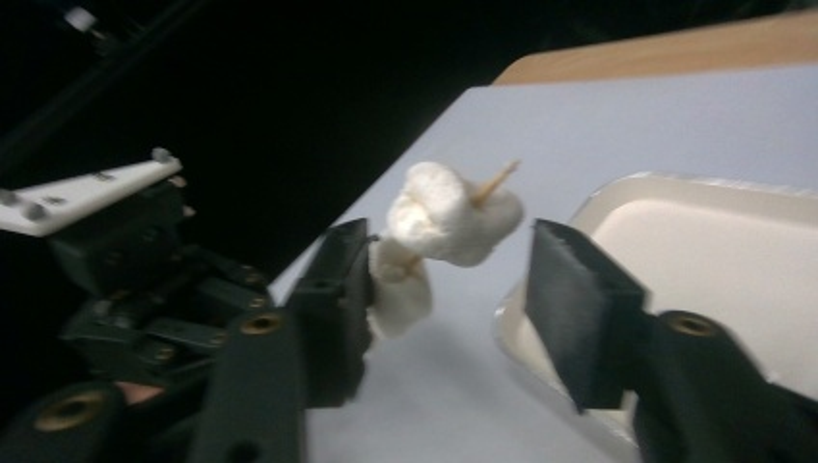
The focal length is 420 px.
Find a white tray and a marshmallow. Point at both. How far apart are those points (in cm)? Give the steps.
White tray: pixel (710, 238), depth: about 23.3 cm
Marshmallow: pixel (446, 228), depth: about 8.7 cm
Offset in the image plane: about 16.2 cm
Depth offset = 23.3 - 8.7 = 14.6 cm
Distance = sqrt(offset in the image plane^2 + depth offset^2) = sqrt(16.2^2 + 14.6^2) = 21.8 cm
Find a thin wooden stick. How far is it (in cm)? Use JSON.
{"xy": [479, 199], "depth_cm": 8.7}
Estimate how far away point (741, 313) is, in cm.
19.9
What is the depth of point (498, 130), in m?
0.459
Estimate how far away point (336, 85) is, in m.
1.141
